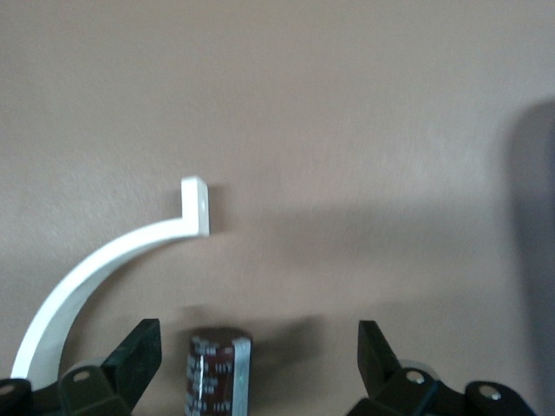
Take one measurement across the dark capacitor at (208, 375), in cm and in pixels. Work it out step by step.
Physical size ≈ 2.7 cm
Edge pixels: (186, 374), (248, 377)
Size in the image = sqrt((248 - 186)^2 + (377 - 374)^2) = 62 px
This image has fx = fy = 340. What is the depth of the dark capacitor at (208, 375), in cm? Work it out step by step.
Depth = focal length * physical size / size in the image = 340 * 2.7 / 62 = 14.8 cm
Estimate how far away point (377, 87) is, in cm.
18.1
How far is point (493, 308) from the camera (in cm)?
18.1
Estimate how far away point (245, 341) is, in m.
0.156
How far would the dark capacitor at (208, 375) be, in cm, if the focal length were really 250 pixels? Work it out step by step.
Depth = focal length * physical size / size in the image = 250 * 2.7 / 62 = 10.9 cm
